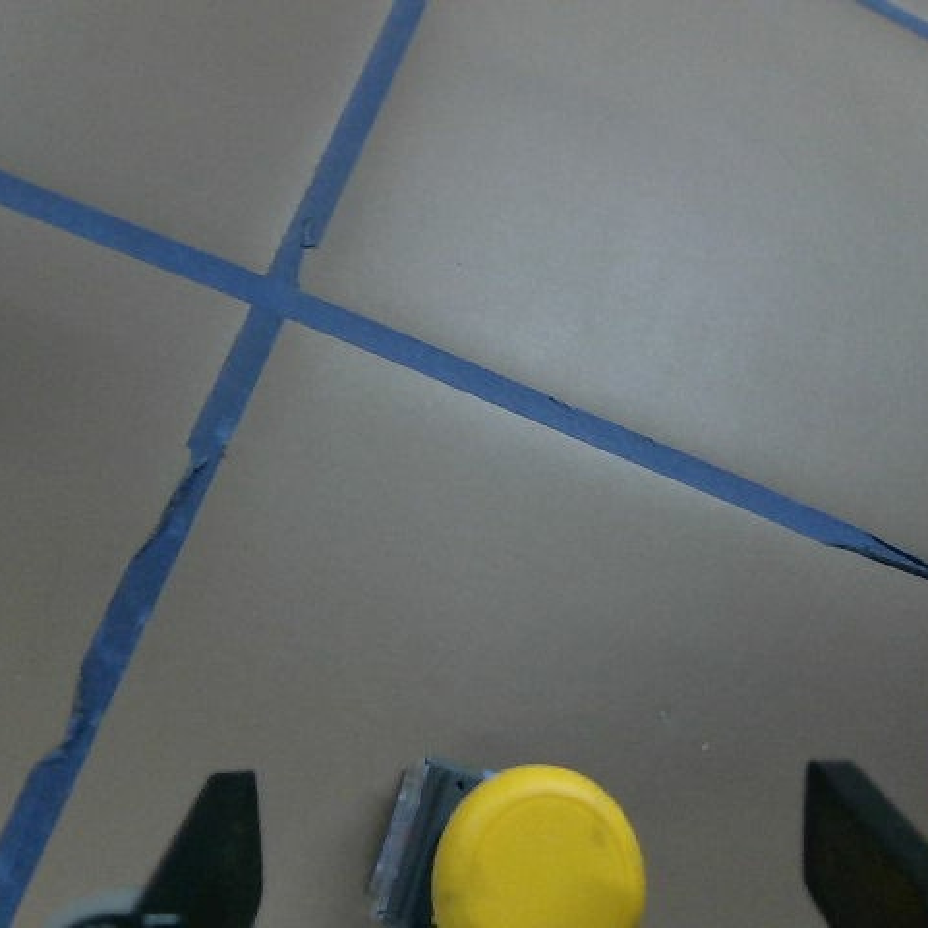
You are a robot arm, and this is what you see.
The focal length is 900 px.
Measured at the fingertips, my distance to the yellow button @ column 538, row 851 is 11 mm.
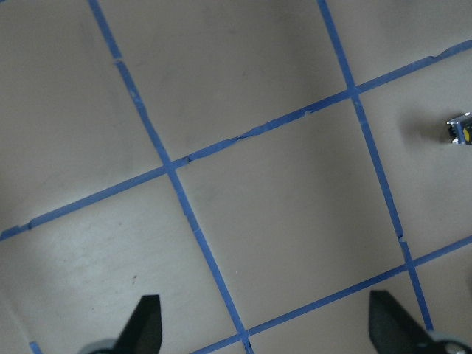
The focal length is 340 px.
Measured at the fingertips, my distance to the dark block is 376 mm.
